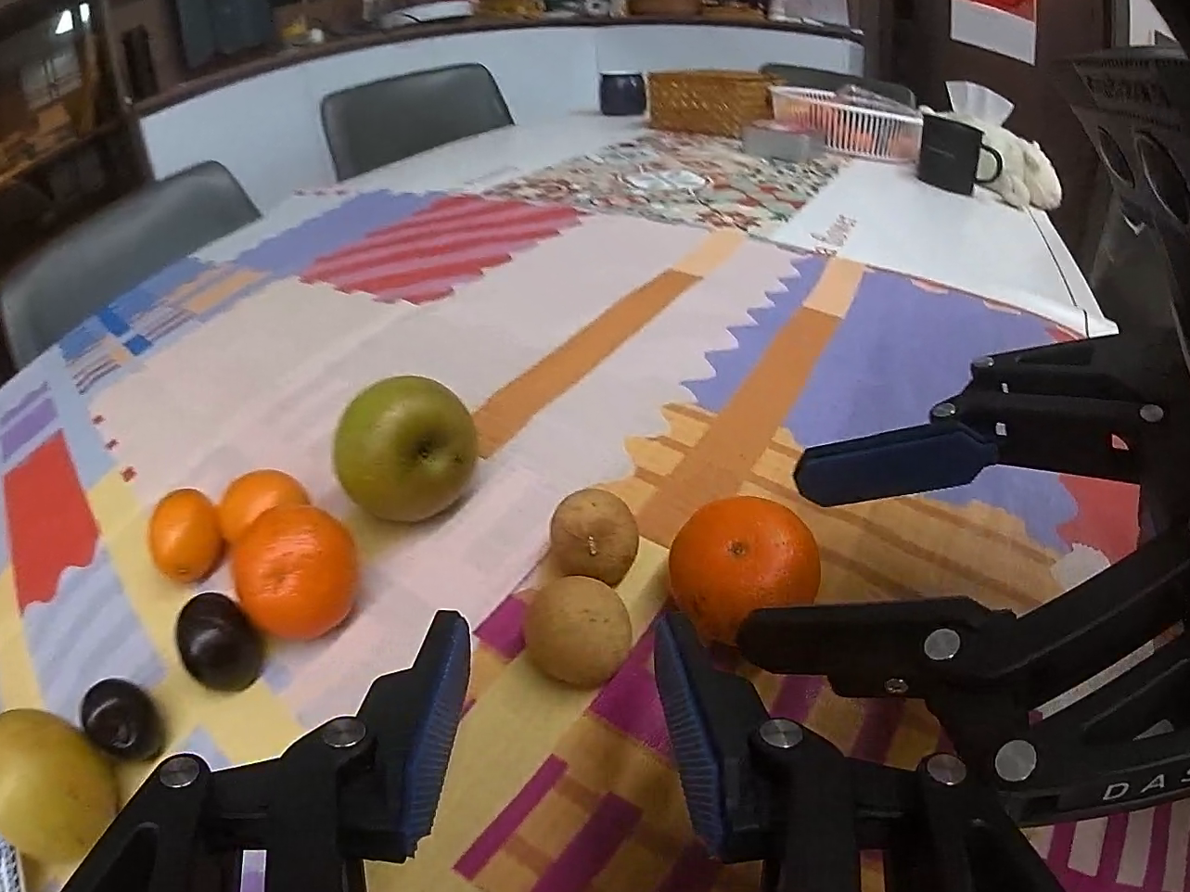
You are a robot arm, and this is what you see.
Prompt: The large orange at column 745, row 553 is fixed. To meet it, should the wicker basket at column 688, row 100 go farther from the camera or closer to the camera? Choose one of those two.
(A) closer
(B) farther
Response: A

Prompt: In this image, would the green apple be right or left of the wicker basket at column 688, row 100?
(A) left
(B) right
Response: A

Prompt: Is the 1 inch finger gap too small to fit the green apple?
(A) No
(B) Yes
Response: B

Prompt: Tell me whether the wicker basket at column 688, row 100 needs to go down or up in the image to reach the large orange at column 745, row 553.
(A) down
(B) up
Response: A

